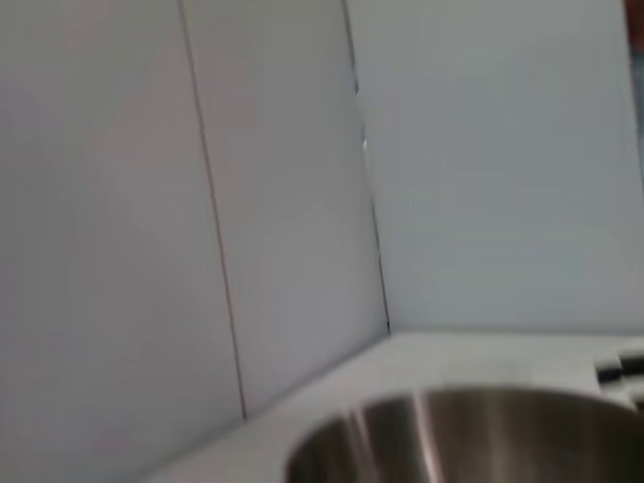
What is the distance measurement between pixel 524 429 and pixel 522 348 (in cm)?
43.8

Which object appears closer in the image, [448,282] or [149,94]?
[149,94]

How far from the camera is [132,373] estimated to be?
586 mm

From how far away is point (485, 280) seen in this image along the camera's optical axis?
94.0 cm

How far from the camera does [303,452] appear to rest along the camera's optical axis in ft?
1.296

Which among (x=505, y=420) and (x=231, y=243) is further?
(x=231, y=243)

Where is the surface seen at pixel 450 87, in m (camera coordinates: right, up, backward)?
(0.201, 0.235, -0.919)

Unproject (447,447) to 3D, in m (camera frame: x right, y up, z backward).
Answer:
(0.097, -0.150, -0.454)

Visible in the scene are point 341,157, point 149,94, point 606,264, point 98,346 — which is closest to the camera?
point 98,346

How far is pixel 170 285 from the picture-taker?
63.4cm

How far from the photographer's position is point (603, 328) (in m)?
0.856

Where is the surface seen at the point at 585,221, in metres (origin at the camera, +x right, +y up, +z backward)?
(0.369, 0.030, -0.845)

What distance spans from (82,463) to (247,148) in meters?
0.399

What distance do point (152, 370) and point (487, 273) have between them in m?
0.542

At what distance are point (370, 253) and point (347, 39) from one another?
13.81 inches

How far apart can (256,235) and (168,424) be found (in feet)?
0.814

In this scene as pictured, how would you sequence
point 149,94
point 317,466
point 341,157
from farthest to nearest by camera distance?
point 341,157 > point 149,94 > point 317,466

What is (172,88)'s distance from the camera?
0.662m

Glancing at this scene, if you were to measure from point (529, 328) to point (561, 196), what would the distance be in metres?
0.201

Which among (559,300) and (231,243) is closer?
(231,243)

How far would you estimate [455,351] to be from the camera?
2.906 ft

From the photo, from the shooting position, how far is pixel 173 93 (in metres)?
0.663

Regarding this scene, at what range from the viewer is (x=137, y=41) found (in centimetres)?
62.8
